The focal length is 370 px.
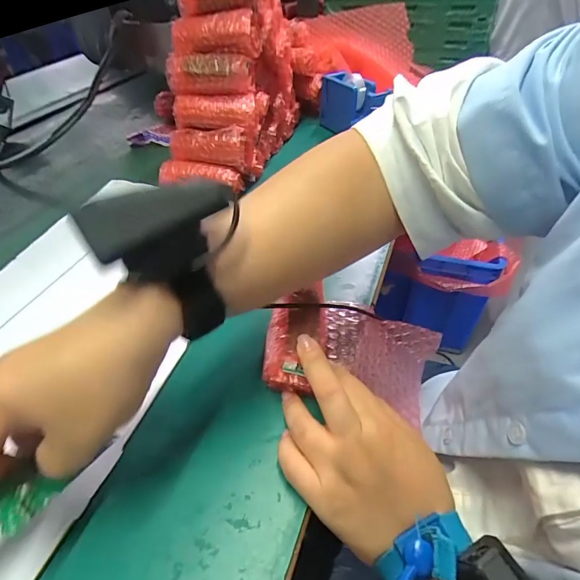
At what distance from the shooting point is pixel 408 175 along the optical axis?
0.250 meters

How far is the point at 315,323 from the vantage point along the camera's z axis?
29.5cm

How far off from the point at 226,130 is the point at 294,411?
35.5 cm

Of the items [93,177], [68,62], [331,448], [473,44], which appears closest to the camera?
[331,448]

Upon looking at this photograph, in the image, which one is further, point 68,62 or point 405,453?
point 68,62

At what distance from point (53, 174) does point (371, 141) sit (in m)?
0.524

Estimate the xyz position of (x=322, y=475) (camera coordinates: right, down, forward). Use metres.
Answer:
(0.020, 0.113, 0.229)

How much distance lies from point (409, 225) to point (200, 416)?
0.205 metres

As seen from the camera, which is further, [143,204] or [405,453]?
[405,453]

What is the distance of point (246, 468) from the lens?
9.95 inches

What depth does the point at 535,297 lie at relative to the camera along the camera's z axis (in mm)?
205

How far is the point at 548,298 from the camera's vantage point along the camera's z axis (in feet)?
0.636

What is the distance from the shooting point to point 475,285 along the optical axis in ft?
3.033

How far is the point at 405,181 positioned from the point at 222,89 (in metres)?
0.316

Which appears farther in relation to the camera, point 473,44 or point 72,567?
point 473,44

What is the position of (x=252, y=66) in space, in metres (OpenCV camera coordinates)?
(-0.049, -0.285, 0.476)

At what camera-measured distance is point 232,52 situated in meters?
0.451

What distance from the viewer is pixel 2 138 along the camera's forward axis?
651mm

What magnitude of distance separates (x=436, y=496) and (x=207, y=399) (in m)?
0.166

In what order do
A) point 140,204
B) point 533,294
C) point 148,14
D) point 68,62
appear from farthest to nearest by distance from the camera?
1. point 68,62
2. point 148,14
3. point 533,294
4. point 140,204

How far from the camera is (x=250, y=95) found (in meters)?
0.459

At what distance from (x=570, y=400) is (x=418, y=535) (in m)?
0.109

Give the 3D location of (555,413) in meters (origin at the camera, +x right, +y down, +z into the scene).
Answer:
(0.128, 0.060, 0.183)
